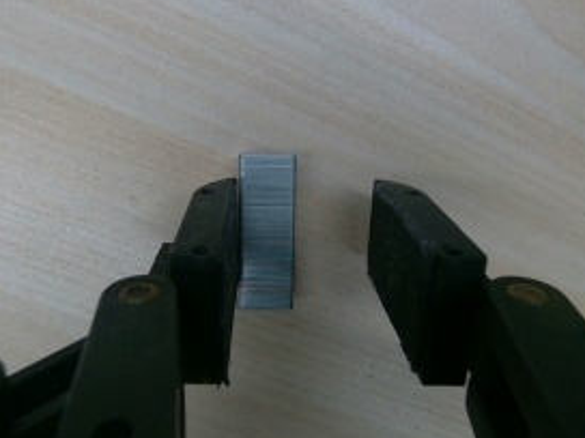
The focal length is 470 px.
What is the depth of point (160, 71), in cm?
10.8
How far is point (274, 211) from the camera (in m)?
0.093
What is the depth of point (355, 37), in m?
0.109
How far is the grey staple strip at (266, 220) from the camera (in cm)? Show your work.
Actual size ~ 3.6 cm
Endpoints: (265, 308), (267, 156)
Apparent size = sqrt((267 - 265)**2 + (308 - 156)**2) = 152 px
Distance = focal length * actual size / apparent size = 470 * 3.6 / 152 = 11.1 cm
